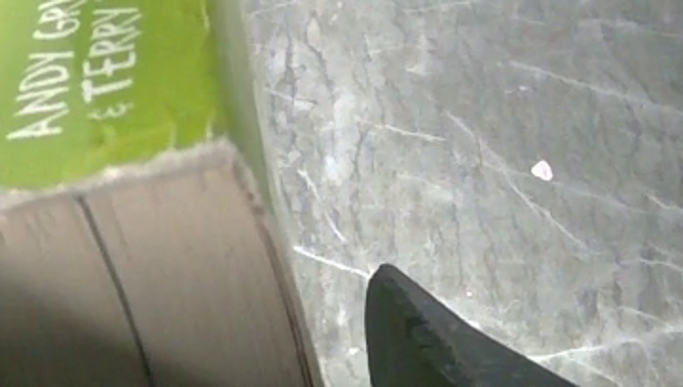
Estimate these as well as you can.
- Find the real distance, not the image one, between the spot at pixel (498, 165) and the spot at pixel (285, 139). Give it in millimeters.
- 110 mm
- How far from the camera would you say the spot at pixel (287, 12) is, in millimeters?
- 456 mm
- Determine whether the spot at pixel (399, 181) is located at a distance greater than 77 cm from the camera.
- no
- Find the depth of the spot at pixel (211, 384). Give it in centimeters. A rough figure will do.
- 6 cm
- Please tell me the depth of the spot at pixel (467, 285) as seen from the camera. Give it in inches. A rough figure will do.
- 16 in
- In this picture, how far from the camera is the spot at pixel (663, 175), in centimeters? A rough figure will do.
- 40 cm
